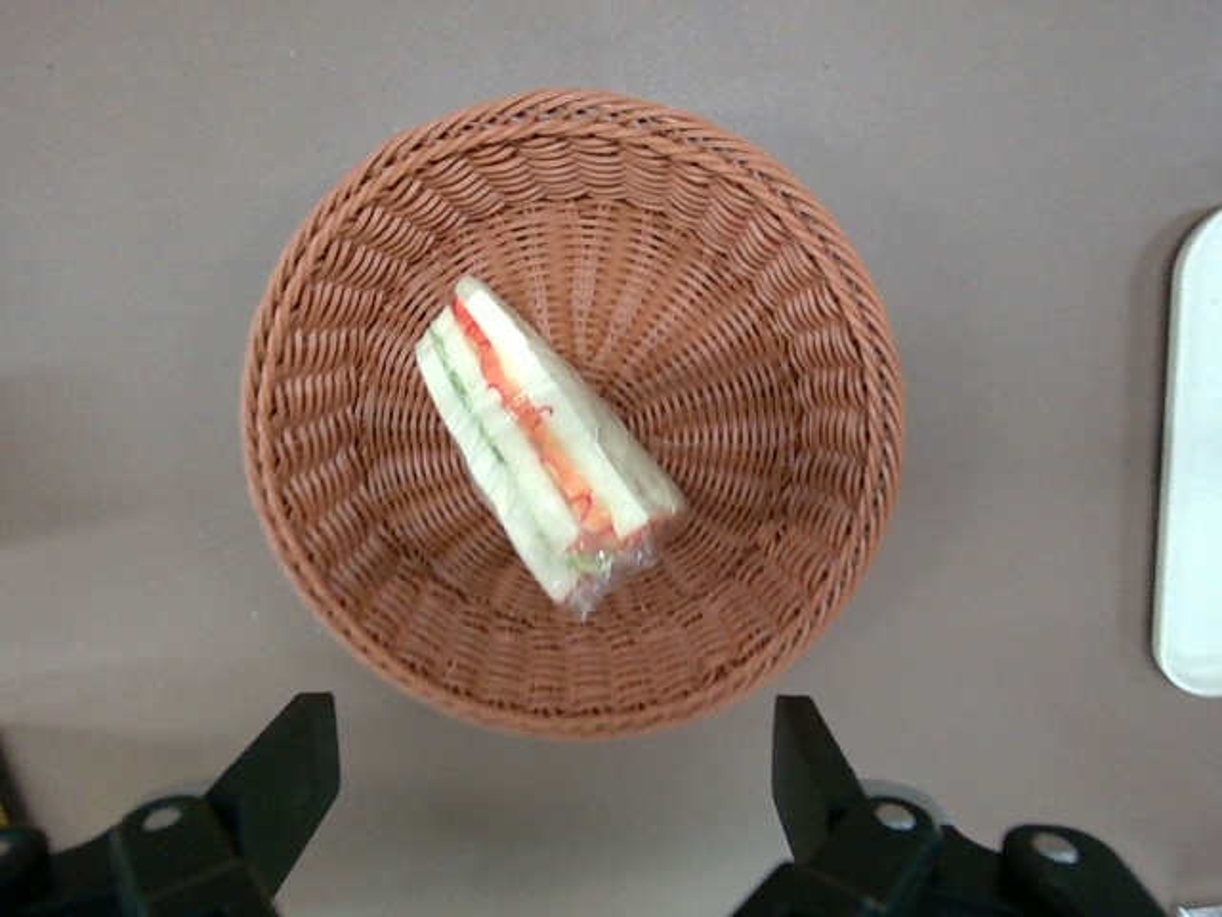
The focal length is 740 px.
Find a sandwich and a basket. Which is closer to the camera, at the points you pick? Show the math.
Sandwich: at (543, 442), depth ≈ 27.7 cm
Basket: at (764, 383), depth ≈ 35.9 cm
Compare the depths: 27.7 < 35.9
Answer: sandwich
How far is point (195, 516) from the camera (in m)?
0.394
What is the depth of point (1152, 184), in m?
0.347
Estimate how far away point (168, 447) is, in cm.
38.3
